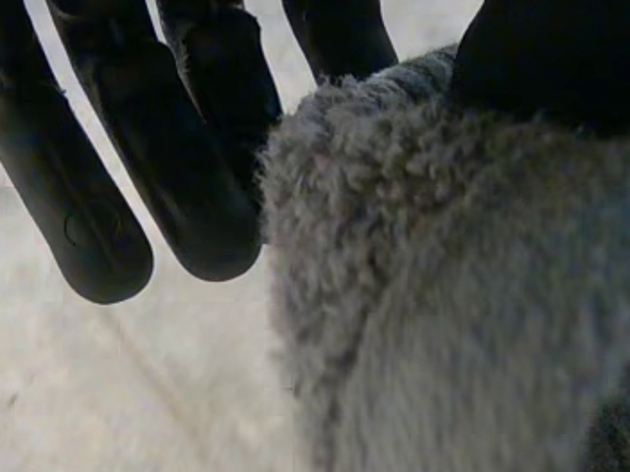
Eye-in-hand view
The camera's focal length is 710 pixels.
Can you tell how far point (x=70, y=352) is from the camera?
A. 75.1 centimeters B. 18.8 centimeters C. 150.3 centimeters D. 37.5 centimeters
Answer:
A. 75.1 centimeters
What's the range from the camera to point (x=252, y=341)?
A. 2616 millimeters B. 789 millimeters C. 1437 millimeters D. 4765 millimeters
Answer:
B. 789 millimeters
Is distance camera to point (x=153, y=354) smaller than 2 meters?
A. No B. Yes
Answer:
B. Yes
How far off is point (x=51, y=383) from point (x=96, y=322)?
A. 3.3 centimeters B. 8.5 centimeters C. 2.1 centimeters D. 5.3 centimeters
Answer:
B. 8.5 centimeters
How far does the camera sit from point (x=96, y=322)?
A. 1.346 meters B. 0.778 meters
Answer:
B. 0.778 meters
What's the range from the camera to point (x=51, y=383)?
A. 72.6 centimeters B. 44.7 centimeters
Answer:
A. 72.6 centimeters
